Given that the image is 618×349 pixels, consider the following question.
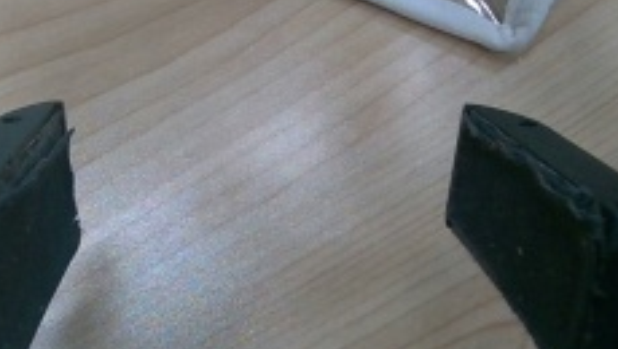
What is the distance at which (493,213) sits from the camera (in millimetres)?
102

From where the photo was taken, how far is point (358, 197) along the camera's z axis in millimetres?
147

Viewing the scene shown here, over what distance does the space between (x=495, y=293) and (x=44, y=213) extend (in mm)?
104

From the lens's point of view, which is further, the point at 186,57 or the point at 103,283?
the point at 186,57

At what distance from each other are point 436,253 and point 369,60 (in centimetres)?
5.5

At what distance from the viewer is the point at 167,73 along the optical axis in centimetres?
14.9

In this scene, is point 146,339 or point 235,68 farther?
point 235,68

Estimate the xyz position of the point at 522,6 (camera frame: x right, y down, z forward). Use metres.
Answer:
(0.059, -0.047, 0.170)

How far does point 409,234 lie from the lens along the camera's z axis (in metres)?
0.145

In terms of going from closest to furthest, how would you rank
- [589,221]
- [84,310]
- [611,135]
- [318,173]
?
1. [589,221]
2. [84,310]
3. [318,173]
4. [611,135]

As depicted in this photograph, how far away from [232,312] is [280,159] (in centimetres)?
4.0

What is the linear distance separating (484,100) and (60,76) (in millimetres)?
114

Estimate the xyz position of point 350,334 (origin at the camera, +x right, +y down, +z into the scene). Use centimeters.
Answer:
(0.9, 3.5, 13.3)

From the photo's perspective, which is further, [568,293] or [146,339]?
[146,339]

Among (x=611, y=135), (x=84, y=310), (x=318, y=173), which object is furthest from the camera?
(x=611, y=135)

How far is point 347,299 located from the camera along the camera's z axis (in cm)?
13.6

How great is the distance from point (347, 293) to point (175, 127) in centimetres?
5.8

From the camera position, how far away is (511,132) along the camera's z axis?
0.097 meters

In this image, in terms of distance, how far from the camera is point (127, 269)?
0.128m

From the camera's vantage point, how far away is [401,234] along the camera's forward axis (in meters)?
0.145

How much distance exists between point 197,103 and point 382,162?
5.0 cm

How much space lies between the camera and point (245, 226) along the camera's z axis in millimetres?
138

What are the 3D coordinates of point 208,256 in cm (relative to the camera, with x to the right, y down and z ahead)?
(-2.3, 1.9, 13.3)
